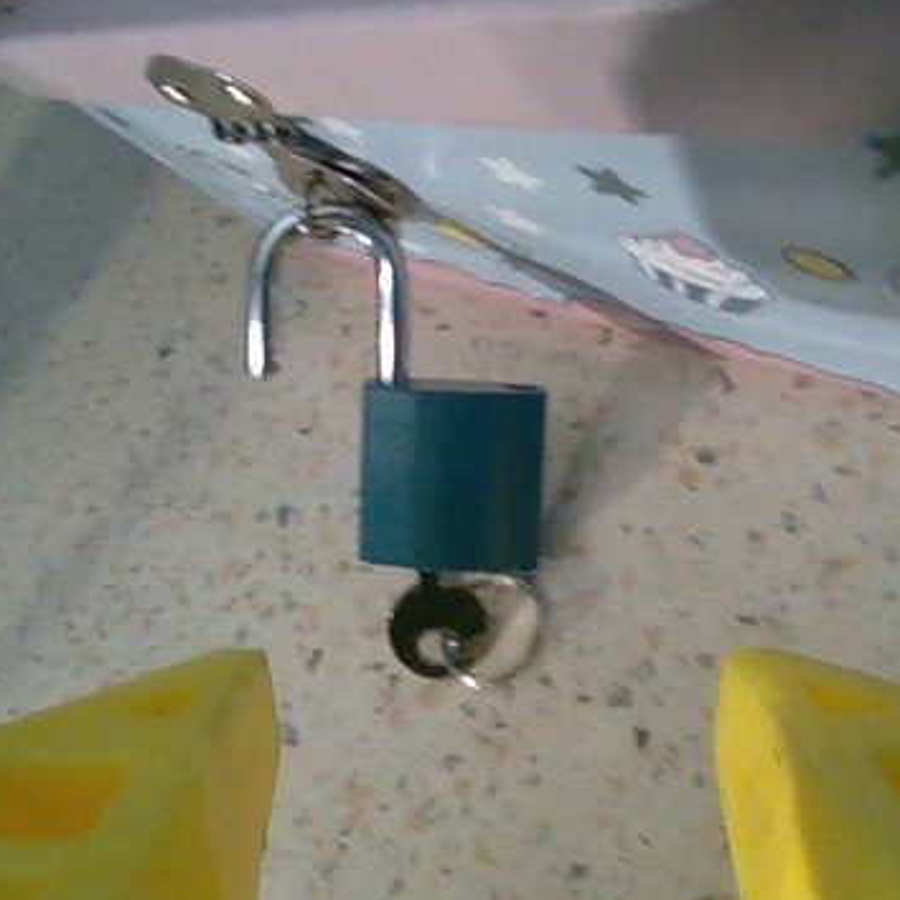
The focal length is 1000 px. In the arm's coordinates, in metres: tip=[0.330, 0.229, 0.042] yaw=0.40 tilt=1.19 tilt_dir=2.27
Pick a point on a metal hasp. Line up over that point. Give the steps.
Metal hasp: pixel (260, 130)
Spot straight below the gripper: (665, 763)
Error right in the image ≈ -0.015 m
Error up in the image ≈ 0.065 m
Image right, in the arm's axes = (cos(yaw), sin(yaw)) = (cos(0.40), sin(0.40)) = (0.921, 0.389)
Image up, in the arm's axes = (-sin(yaw), cos(yaw)) = (-0.389, 0.921)
Move = error right × image right + error up × image up = -0.015 × (0.921, 0.389) + 0.065 × (-0.389, 0.921) = (-0.039, 0.054) m
Target = tip + move = (0.330, 0.229) + (-0.039, 0.054) = (0.291, 0.283) m
Distance to move = √((-0.039)² + 0.054²) = 0.067 m
Lined up before the move (within 0.02 m)? 0.067 ≥ 0.02, so no
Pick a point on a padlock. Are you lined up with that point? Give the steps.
Padlock: pixel (451, 474)
Spot straight below the gripper: (665, 763)
Error right in the image ≈ -0.013 m
Error up in the image ≈ 0.031 m
Image right, in the arm's axes = (cos(yaw), sin(yaw)) = (cos(0.40), sin(0.40)) = (0.921, 0.389)
Image up, in the arm's axes = (-sin(yaw), cos(yaw)) = (-0.389, 0.921)
Move = error right × image right + error up × image up = -0.013 × (0.921, 0.389) + 0.031 × (-0.389, 0.921) = (-0.024, 0.023) m
Target = tip + move = (0.330, 0.229) + (-0.024, 0.023) = (0.306, 0.252) m
Distance to move = √((-0.024)² + 0.023²) = 0.033 m
Lined up (within 0.02 m)? 0.033 ≥ 0.02, so no
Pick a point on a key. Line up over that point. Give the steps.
Key: pixel (433, 626)
Spot straight below the gripper: (665, 763)
Error right in the image ≈ -0.027 m
Error up in the image ≈ 0.020 m
Image right, in the arm's axes = (cos(yaw), sin(yaw)) = (cos(0.40), sin(0.40)) = (0.921, 0.389)
Image up, in the arm's axes = (-sin(yaw), cos(yaw)) = (-0.389, 0.921)
Move = error right × image right + error up × image up = -0.027 × (0.921, 0.389) + 0.020 × (-0.389, 0.921) = (-0.033, 0.008) m
Target = tip + move = (0.330, 0.229) + (-0.033, 0.008) = (0.297, 0.237) m
Distance to move = √((-0.033)² + 0.008²) = 0.034 m
Lined up before the move (within 0.02 m)? 0.034 ≥ 0.02, so no
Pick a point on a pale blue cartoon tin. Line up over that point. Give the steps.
Pale blue cartoon tin: pixel (807, 16)
Spot straight below the gripper: (665, 763)
Error right in the image ≈ 0.051 m
Error up in the image ≈ 0.021 m
Image right, in the arm's axes = (cos(yaw), sin(yaw)) = (cos(0.40), sin(0.40)) = (0.921, 0.389)
Image up, in the arm's axes = (-sin(yaw), cos(yaw)) = (-0.389, 0.921)
Move = error right × image right + error up × image up = 0.051 × (0.921, 0.389) + 0.021 × (-0.389, 0.921) = (0.039, 0.039) m
Target = tip + move = (0.330, 0.229) + (0.039, 0.039) = (0.369, 0.268) m
Distance to move = √(0.039² + 0.039²) = 0.055 m
Lined up before the move (within 0.02 m)? 0.055 ≥ 0.02, so no
